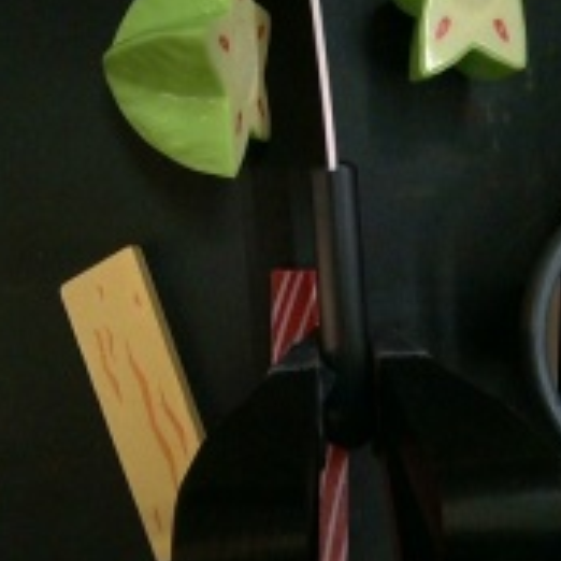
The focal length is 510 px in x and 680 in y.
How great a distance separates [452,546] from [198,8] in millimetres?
117

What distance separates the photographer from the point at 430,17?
0.453ft

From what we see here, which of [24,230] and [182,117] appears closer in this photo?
[182,117]

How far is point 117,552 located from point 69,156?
0.099 m

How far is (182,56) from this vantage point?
0.135 metres

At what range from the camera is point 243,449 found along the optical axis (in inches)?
3.30

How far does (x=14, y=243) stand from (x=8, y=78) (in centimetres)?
4.0

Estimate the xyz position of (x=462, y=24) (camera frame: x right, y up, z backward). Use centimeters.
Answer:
(5.1, 5.4, -13.8)

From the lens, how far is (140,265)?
0.161 meters

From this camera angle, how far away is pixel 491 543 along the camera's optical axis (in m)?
0.070

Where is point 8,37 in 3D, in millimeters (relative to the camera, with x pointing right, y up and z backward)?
(-88, 59, -170)

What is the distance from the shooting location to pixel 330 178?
0.116 meters

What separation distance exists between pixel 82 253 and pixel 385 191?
101mm

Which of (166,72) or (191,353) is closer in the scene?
(166,72)

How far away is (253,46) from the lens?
0.487 feet

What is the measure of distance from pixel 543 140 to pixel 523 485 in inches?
4.98

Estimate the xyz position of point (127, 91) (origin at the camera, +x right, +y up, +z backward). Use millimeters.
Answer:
(-43, 40, -147)

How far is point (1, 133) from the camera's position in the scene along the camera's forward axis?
0.558ft

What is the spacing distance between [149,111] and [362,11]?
75 mm

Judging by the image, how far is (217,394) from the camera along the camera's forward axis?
6.69 inches

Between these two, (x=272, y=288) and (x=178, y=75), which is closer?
(x=178, y=75)
